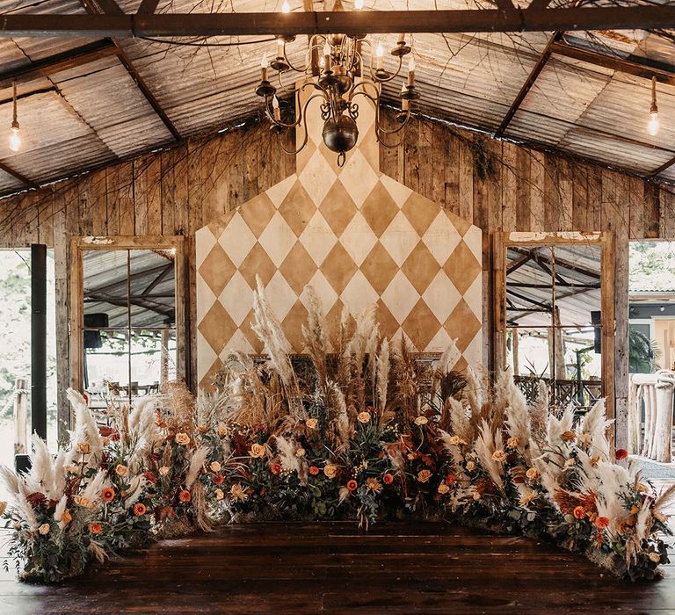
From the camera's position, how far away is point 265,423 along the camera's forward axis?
323 cm

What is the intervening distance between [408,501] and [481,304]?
6.79 feet

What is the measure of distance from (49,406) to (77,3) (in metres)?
11.9

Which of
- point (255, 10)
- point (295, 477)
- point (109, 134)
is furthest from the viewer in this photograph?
point (109, 134)

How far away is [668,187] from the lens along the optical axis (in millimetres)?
4996

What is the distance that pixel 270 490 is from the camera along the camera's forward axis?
125 inches

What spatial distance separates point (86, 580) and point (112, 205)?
339 cm

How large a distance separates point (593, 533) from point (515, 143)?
3.41 meters

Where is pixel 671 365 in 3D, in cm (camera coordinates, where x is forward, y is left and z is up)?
(1155, -608, -107)

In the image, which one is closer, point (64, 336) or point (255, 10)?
point (255, 10)

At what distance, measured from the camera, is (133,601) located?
2.24 m

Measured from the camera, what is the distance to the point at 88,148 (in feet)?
15.3

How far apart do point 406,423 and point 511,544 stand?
77 centimetres

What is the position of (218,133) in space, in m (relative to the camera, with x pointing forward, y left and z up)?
(5.16, 0.97, 1.42)

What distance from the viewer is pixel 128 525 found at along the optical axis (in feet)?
9.04

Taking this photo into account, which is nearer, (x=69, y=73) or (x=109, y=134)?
(x=69, y=73)

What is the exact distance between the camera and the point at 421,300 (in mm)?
4812

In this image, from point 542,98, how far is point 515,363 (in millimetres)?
1984

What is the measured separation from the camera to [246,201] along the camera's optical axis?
5.08 m

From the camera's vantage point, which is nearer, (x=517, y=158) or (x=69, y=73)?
(x=69, y=73)

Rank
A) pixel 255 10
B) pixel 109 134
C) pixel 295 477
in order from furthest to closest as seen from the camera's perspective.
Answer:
pixel 109 134
pixel 255 10
pixel 295 477

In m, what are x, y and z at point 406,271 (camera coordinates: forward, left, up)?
(4.83, -0.53, 0.27)

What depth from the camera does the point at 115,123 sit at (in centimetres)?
443
